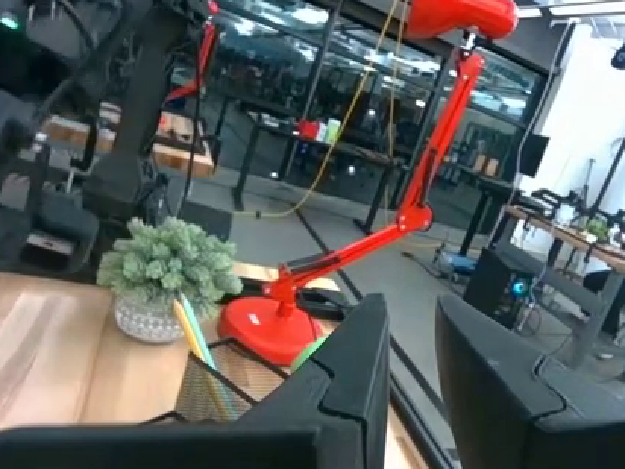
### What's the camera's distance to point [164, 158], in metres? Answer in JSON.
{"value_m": 1.603}

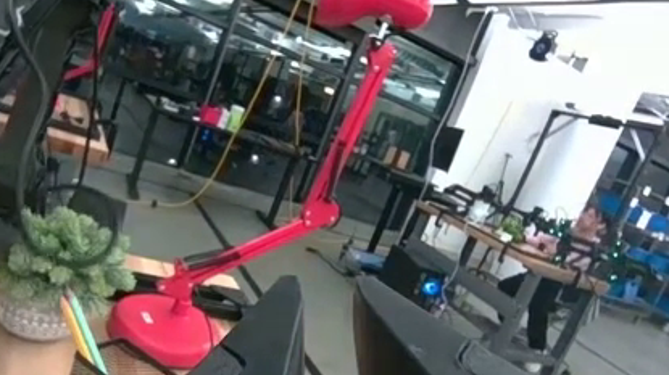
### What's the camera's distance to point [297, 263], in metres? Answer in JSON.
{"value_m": 4.085}

